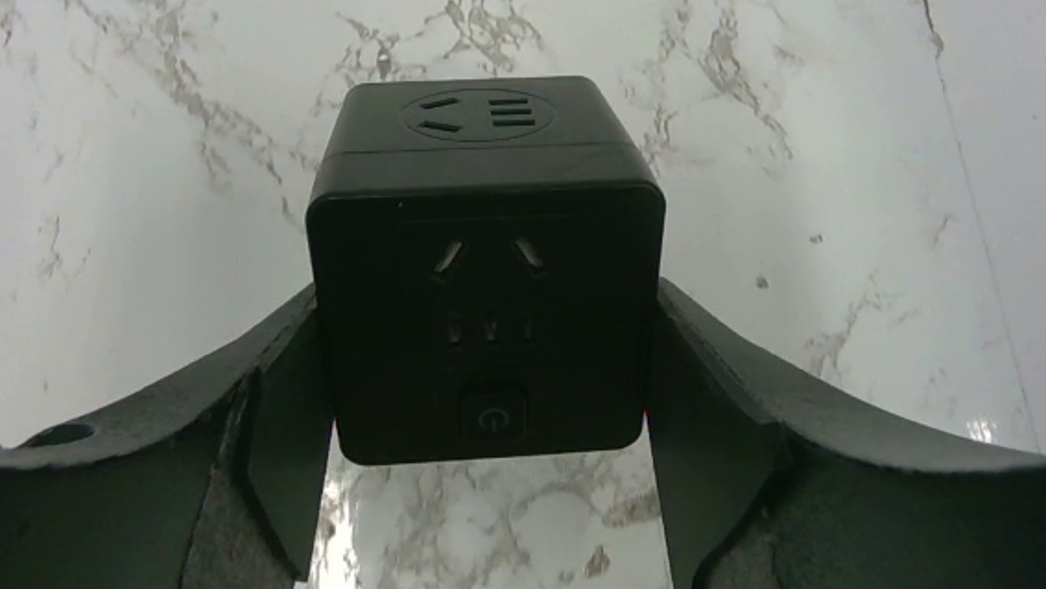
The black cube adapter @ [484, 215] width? I'd say 5.7 cm.
